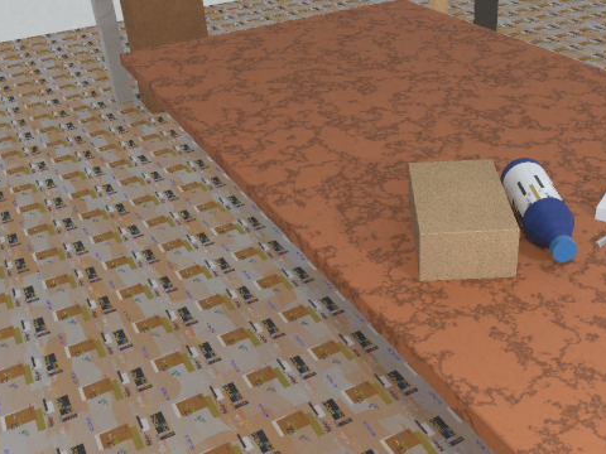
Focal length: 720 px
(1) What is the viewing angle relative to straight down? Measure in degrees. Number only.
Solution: 59
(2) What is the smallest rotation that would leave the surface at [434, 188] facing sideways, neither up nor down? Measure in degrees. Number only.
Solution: 90
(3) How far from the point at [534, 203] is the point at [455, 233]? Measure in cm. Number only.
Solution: 13.8
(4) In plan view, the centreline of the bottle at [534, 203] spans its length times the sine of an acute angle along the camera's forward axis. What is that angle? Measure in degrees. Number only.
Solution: 90
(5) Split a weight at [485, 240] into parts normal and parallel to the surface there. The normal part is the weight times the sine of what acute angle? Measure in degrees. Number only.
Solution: 0
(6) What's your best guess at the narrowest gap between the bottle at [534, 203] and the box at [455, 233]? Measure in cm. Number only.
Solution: 1.6
